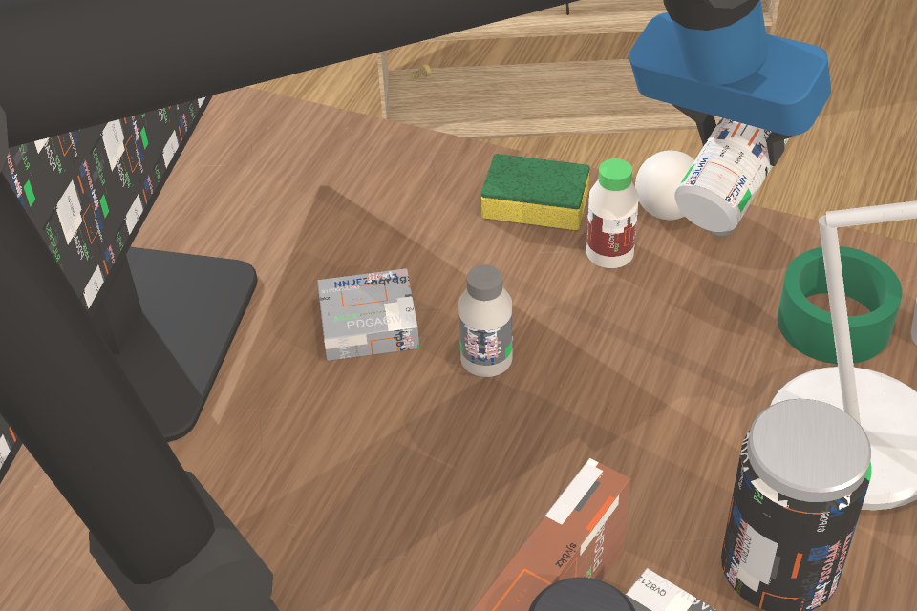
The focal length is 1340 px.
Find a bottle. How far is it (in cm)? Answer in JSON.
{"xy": [485, 323], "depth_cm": 112.6}
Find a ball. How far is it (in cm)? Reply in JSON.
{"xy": [662, 182], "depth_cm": 126.5}
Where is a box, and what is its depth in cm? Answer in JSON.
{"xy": [368, 314], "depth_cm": 119.3}
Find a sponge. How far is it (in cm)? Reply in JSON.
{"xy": [535, 191], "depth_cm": 129.5}
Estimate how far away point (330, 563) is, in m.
1.044
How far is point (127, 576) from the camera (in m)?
0.844
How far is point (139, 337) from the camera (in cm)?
120.7
